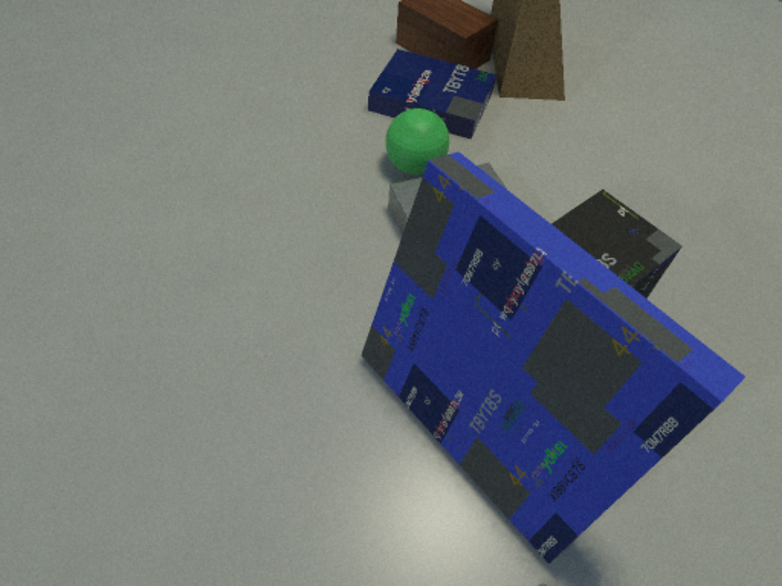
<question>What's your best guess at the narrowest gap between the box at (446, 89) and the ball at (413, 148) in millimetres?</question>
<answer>30 millimetres</answer>
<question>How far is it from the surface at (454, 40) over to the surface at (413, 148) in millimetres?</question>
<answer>177 millimetres</answer>
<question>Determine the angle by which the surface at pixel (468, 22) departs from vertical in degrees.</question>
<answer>90°</answer>
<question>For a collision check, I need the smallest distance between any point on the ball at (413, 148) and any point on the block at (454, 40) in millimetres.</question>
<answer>118 millimetres</answer>
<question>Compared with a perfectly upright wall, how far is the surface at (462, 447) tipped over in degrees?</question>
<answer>15°</answer>
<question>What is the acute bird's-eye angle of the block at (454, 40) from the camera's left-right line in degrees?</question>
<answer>43°</answer>
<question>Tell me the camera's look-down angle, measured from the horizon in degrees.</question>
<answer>53°</answer>
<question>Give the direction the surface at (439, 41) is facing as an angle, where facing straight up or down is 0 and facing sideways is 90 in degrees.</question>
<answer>90°</answer>
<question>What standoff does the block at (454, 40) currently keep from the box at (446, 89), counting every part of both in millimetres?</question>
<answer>8 millimetres</answer>
